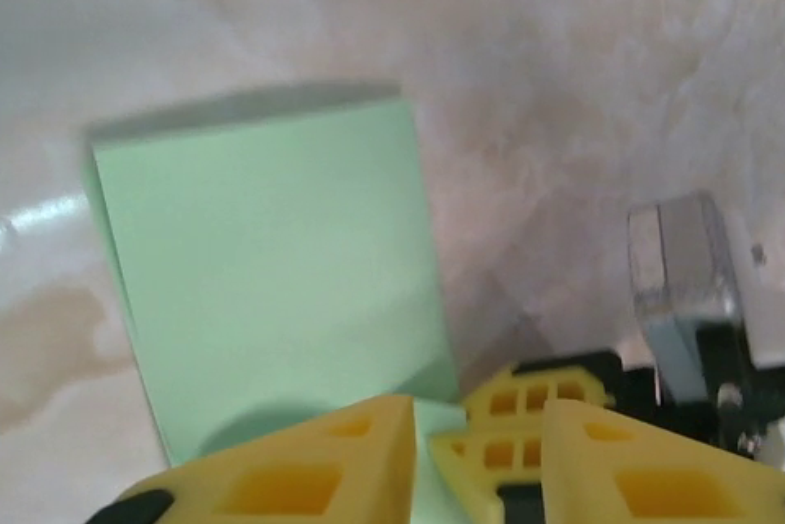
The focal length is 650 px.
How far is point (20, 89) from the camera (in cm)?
14.8
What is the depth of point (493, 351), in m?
0.245
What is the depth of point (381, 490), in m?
0.067
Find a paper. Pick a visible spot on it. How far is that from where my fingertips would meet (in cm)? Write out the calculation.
Where the fingertips would meet: pixel (480, 427), depth ≈ 9.4 cm
Paper: pixel (265, 220), depth ≈ 18.6 cm
Ahead = object depth - fingertip depth = 18.6 - 9.4 = 9.2 cm
Right of the fingertips ≈ -6.1 cm
Down from the fingertips ≈ -2.6 cm
Distance = √(ahead² + right² + down²) = √(9.2² + (-6.1)² + (-2.6)²) = 11.3 cm
